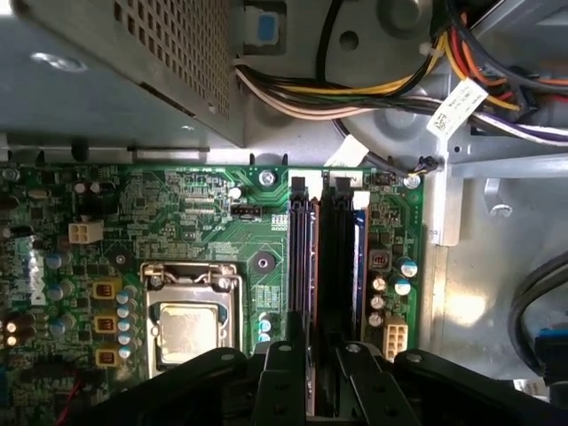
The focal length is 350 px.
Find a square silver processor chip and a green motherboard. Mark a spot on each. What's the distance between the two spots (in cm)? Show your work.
Square silver processor chip: at (188, 324), depth ≈ 18.0 cm
Green motherboard: at (145, 266), depth ≈ 17.9 cm
Difference across the image ≈ 3.7 cm
Depth difference = 18.0 − 17.9 = 0.1 cm
Distance = √(difference across the image² + depth difference²) = √(3.7² + 0.1²) = 3.7 cm
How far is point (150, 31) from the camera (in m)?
0.06
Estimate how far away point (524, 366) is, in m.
0.20
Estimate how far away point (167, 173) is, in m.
0.18
